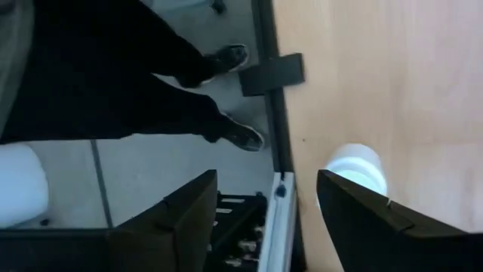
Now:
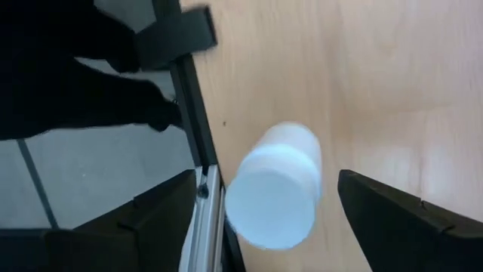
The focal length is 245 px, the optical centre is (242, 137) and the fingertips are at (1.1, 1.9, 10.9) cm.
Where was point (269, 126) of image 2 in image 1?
[340, 145]
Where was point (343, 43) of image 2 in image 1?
[407, 85]
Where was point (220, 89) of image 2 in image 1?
[303, 114]
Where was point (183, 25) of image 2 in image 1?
[279, 66]
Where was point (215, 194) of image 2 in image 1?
[291, 195]
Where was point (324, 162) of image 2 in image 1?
[385, 179]
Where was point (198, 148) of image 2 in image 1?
[279, 158]
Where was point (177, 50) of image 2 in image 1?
[273, 84]
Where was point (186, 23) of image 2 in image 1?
[282, 65]
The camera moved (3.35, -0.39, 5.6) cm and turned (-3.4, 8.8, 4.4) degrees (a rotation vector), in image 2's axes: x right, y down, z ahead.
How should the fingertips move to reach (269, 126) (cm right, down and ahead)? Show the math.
In image 1: (340, 145)
Lens distortion: small
Without the rotation = (340, 145) rotated by (3.4, -8.8, -4.4) degrees = (298, 125)
Disparity in x = 298 - 269 = 29 px
Pixels from centre = 298 - 242 = 56 px
Depth = (focal length × move right - pixels from centre × move ahead) / disparity = (245 × 3.35 - 56 × 5.6) / 29 = (820.75 - 313.6) / 29 = 507.15 / 29 = 17.5 cm
Right of the camera = (x - centre x) × depth / focal length = (269 - 242) × 17.5 / 245 = 1.9 cm
Down from the camera = (y - centre y) × depth / focal length = (126 - 137) × 17.5 / 245 = -0.8 cm
From the fingertips = (right, down, depth) - fingertips = (1.9, -0.8, 17.5) - (1.1, 1.9, 10.9) = (0.8, -2.7, 6.6) cm
Between the fingers? no
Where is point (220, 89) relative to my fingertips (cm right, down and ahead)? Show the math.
In image 1: (303, 114)
Lens distortion: small
Without the rotation = (303, 114) rotated by (3.4, -8.8, -4.4) degrees = (262, 97)
Disparity in x = 262 - 220 = 42 px
Pixels from centre = 262 - 242 = 20 px
Depth = (focal length × move right - pixels from centre × move ahead) / disparity = (245 × 3.35 - 20 × 5.6) / 42 = (820.75 - 112) / 42 = 708.75 / 42 = 16.9 cm
Right of the camera = (x - centre x) × depth / focal length = (220 - 242) × 16.9 / 245 = -1.5 cm
Down from the camera = (y - centre y) × depth / focal length = (89 - 137) × 16.9 / 245 = -3.3 cm
From the fingertips = (right, down, depth) - fingertips = (-1.5, -3.3, 16.9) - (1.1, 1.9, 10.9) = (-2.6, -5.2, 6.0) cm
Between the fingers? no
